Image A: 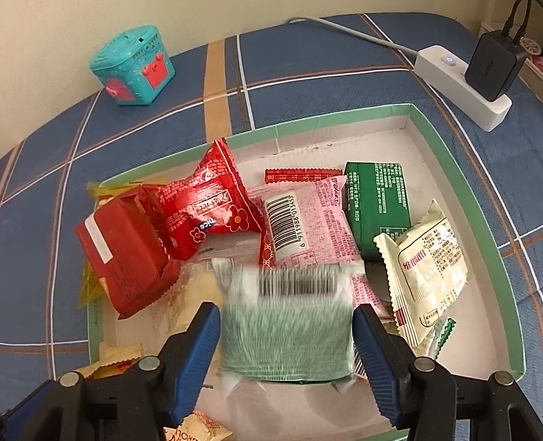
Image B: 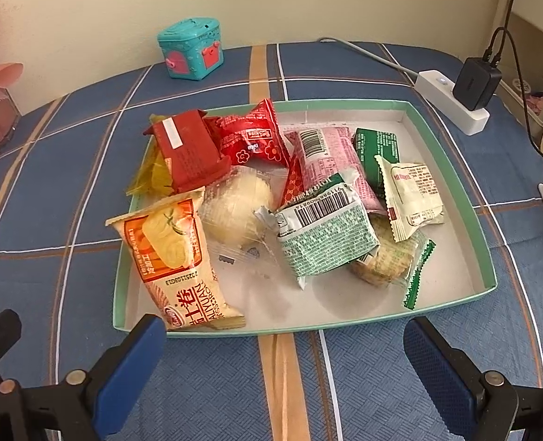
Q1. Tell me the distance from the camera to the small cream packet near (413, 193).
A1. Roughly 19.6 cm.

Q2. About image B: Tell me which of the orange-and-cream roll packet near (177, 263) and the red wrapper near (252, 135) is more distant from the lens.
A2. The red wrapper.

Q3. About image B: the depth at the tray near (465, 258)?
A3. Roughly 20.6 cm.

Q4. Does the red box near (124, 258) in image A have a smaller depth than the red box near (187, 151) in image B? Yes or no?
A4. Yes.

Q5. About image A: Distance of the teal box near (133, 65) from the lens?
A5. Roughly 26.4 cm.

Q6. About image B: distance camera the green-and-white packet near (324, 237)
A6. Roughly 17.7 cm.

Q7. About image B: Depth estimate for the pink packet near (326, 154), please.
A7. Roughly 21.6 cm.

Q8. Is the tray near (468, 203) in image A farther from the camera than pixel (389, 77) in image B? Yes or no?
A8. No.

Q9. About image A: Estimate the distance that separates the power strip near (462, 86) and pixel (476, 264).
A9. Roughly 18.4 cm.

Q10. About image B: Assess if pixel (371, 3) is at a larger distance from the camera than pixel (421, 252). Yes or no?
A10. Yes.

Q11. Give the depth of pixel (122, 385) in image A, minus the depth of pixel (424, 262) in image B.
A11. -14.1 cm.

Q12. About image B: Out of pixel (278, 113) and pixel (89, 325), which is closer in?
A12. Pixel (89, 325).

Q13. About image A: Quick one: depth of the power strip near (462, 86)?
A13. Roughly 22.1 cm.

